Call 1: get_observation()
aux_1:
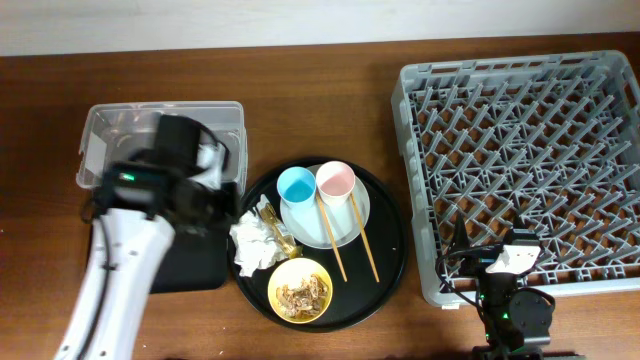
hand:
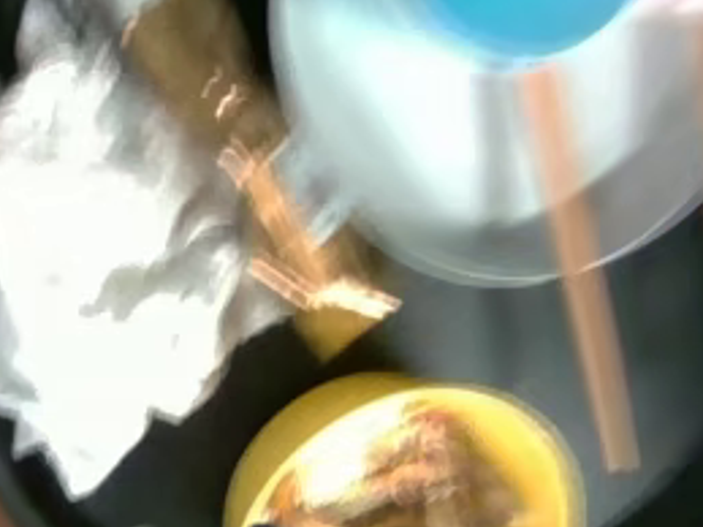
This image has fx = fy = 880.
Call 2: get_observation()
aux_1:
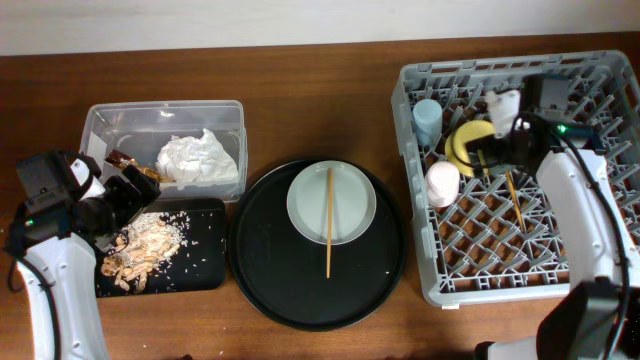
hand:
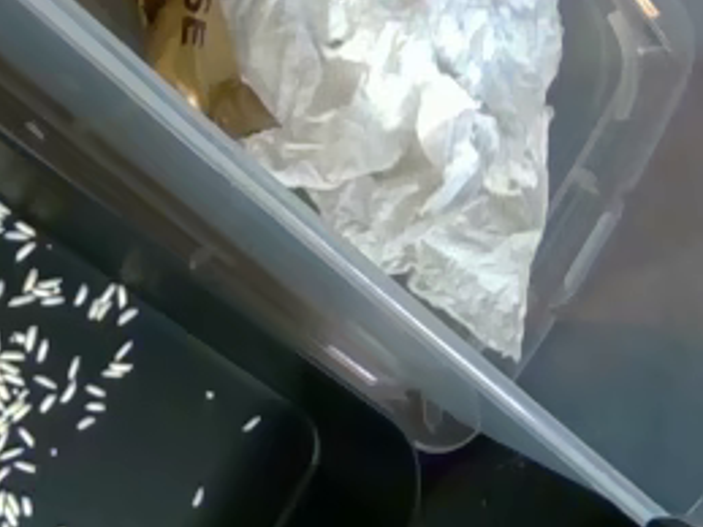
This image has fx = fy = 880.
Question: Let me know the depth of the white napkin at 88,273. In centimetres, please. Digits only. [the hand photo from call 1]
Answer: 24.4

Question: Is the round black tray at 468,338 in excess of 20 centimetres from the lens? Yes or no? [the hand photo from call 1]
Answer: Yes.

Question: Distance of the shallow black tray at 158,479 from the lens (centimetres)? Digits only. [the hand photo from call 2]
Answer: 25.9

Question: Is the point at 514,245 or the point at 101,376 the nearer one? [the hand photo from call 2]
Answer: point at 101,376

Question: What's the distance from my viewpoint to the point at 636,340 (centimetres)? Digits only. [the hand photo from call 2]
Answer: 29.9

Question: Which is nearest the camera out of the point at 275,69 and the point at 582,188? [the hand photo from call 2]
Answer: point at 275,69

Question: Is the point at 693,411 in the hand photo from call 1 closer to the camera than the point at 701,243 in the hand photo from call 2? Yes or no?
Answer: No.

